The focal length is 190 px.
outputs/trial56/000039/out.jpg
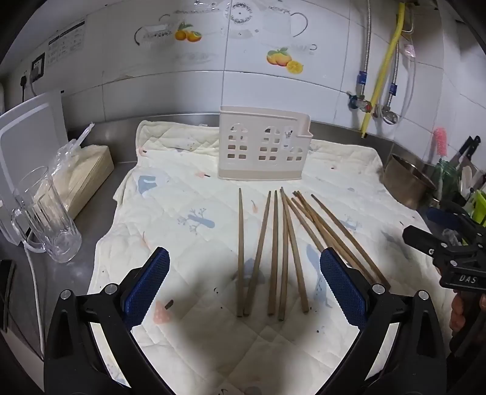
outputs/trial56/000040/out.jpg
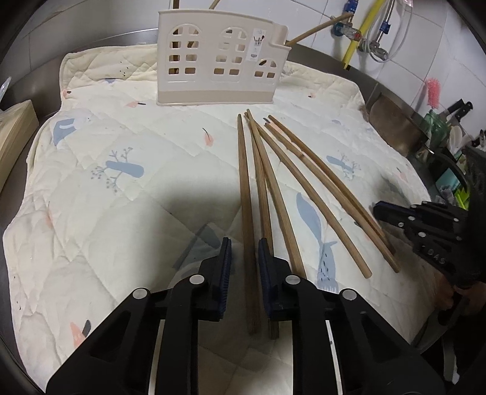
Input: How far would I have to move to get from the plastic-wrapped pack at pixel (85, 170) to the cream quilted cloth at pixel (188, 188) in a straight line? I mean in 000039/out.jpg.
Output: Approx. 9.6 in.
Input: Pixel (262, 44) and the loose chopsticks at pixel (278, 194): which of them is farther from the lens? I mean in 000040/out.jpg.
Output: Pixel (262, 44).
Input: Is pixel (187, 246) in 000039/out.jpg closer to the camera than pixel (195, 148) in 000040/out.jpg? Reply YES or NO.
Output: NO.
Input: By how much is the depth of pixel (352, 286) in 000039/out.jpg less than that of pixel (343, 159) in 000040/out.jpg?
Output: 6.5 in.
